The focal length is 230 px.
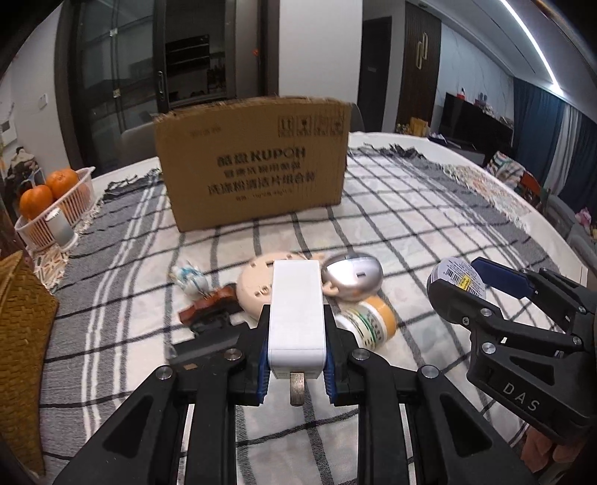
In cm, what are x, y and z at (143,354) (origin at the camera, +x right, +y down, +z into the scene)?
(-13.7, 9.1, 15.8)

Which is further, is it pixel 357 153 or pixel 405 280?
pixel 357 153

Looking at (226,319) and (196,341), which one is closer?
(196,341)

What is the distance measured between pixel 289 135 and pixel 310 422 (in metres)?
0.274

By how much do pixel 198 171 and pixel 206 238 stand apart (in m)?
0.087

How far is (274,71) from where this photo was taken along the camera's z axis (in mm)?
1102

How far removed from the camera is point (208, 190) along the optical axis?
0.248 metres

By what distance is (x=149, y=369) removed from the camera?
14.9cm

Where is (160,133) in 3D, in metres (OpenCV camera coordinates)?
(-0.140, -0.125, 0.184)

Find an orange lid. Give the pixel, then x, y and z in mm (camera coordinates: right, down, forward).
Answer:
(382, 314), at (63, 44, 156)

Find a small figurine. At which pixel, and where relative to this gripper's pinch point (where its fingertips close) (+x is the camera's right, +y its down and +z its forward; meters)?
(188, 280), offset (-0.098, -0.010, 0.064)

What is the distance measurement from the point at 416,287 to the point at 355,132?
29.31 inches

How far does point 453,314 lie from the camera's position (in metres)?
0.106

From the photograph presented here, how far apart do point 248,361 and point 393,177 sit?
46.3 centimetres

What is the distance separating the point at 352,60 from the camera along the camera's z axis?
3.770 ft

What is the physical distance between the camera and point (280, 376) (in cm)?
9.5

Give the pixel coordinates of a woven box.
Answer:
[22, 310]

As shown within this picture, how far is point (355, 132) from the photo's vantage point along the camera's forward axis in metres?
0.766

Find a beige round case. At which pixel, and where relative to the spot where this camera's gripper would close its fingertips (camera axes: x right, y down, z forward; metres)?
[258,287], offset (-0.030, -0.007, 0.051)

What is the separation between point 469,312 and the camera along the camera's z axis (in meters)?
0.094

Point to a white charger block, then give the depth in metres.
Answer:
(297, 317), 0.091 metres

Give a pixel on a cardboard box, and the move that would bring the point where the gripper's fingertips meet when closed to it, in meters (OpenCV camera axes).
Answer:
(254, 175), offset (-0.049, -0.126, 0.125)

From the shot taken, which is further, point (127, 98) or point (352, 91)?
point (127, 98)
